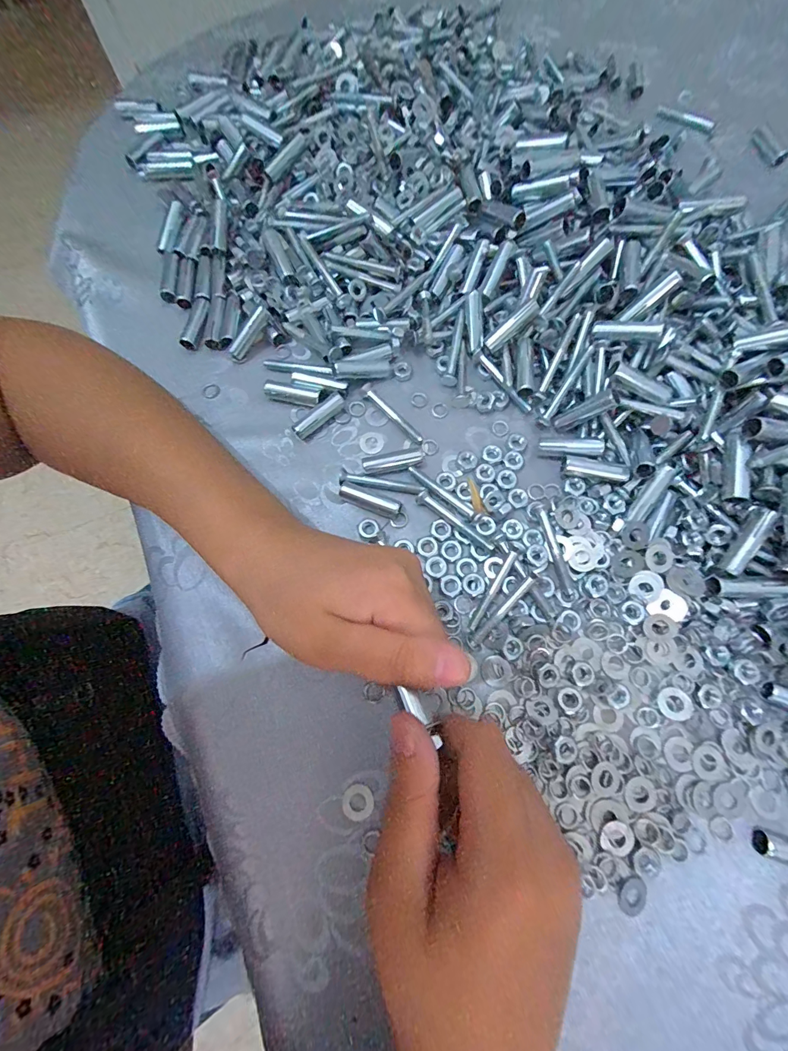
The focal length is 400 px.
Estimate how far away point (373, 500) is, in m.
0.251
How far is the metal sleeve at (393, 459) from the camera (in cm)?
26.4
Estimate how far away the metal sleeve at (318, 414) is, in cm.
27.4
